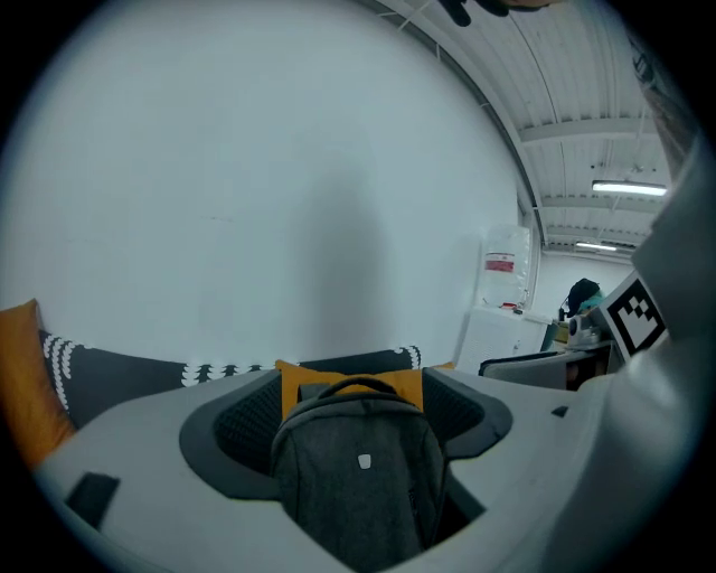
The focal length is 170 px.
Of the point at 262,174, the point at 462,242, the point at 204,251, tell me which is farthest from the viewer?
the point at 462,242

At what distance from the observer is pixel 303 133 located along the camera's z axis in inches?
14.17

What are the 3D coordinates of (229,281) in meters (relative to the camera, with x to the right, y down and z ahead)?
(-0.302, -0.013, 0.337)

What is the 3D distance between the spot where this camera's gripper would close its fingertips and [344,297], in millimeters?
397

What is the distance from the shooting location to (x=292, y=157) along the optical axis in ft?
1.185

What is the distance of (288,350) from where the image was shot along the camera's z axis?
43.3 centimetres

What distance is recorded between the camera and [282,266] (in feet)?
1.309

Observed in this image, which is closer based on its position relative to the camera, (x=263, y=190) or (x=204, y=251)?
(x=204, y=251)

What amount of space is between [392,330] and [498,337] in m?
0.646

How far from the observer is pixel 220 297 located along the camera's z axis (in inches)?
12.96

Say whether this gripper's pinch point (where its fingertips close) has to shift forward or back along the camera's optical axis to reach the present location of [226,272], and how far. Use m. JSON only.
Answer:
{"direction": "forward", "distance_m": 0.220}

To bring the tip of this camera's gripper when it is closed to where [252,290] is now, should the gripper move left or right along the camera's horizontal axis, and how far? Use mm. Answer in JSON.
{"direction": "left", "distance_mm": 267}

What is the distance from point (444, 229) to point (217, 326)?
2.977ft

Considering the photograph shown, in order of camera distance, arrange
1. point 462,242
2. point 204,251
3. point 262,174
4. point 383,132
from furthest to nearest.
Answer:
point 462,242, point 383,132, point 262,174, point 204,251

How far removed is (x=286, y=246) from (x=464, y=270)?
0.902m

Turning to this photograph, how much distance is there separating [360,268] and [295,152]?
1.242 ft

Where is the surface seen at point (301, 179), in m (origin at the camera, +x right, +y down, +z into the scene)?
(-0.152, -0.282, 0.386)

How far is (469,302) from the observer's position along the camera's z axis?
940 mm

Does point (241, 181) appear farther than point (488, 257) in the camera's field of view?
No

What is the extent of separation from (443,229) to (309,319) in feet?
2.250

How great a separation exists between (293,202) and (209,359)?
0.457m

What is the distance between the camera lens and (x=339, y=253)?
0.474 metres

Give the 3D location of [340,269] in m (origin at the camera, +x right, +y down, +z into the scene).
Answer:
(-0.055, -0.052, 0.483)

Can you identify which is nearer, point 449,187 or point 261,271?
point 261,271

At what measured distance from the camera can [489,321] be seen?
793mm

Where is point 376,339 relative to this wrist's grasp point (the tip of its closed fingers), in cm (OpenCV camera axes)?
(5.3, 13.8, 48.5)

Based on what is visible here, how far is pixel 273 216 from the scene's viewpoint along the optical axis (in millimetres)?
368
